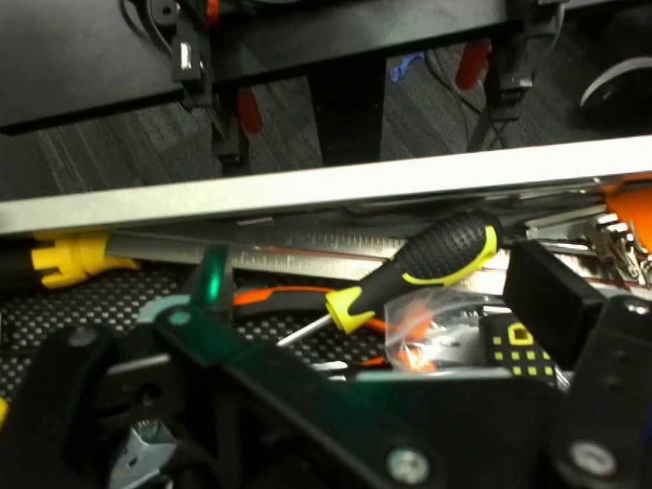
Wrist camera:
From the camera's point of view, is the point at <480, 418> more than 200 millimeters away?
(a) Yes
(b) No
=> b
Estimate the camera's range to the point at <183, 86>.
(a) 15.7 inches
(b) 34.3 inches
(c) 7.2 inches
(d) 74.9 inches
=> a
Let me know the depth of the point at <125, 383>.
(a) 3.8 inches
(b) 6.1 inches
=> a
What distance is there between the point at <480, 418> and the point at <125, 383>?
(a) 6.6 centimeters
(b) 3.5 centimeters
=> a
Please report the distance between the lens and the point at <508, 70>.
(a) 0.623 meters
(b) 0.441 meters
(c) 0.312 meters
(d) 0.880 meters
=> b
